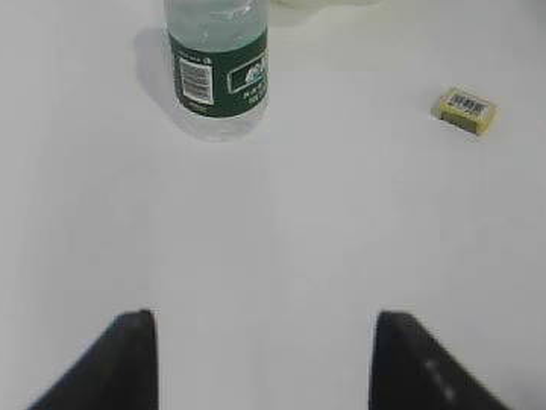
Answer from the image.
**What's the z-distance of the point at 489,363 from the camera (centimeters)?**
38.2 centimeters.

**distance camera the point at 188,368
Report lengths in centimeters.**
The point at 188,368 sits about 37.9 centimeters away.

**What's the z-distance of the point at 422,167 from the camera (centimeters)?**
Depth: 45.9 centimeters.

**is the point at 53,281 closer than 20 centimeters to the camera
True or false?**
false

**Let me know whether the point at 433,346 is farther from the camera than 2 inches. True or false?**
true

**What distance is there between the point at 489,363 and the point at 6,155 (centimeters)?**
30.7 centimeters or so.

